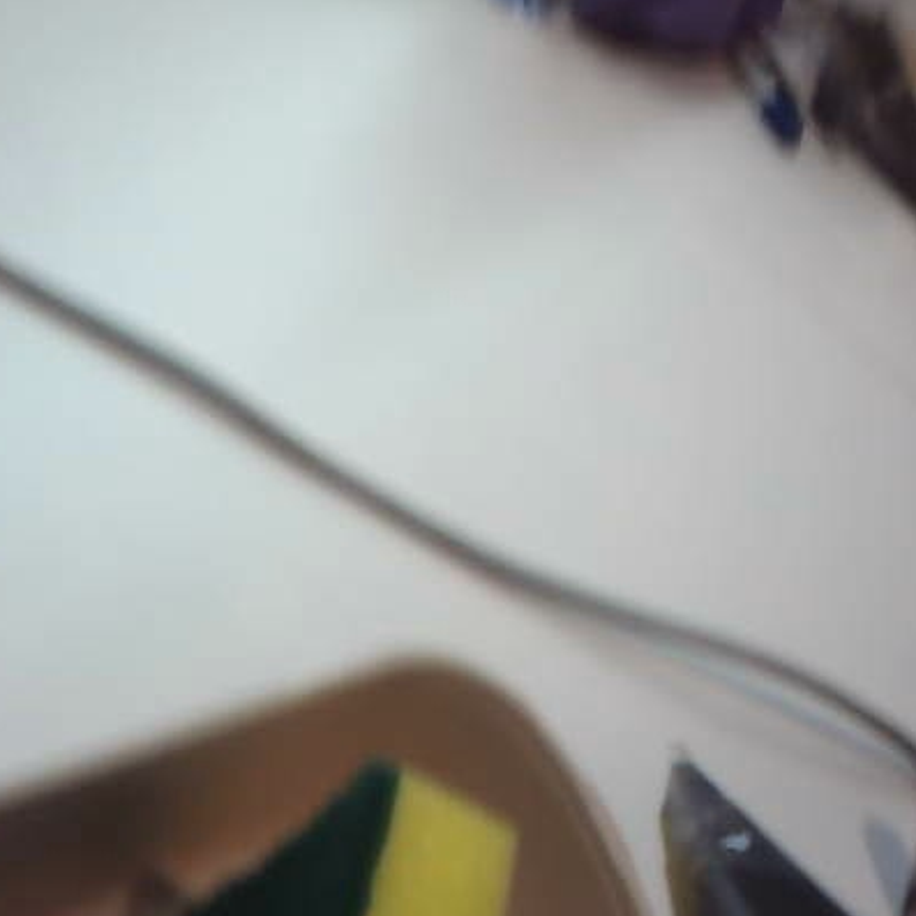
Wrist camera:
> Sideways, where's the box located at (42,861) compared to the fingertips (centimeters)? Round it. Number only. Positive means right.
-6
> Does the sponge located at (398,871) lie on the left-hand or right-hand side of the gripper?
right
> Along the tool's pointing axis, how far past the tip is the box located at (42,861) (centimeters)? Round it. Number only.
8
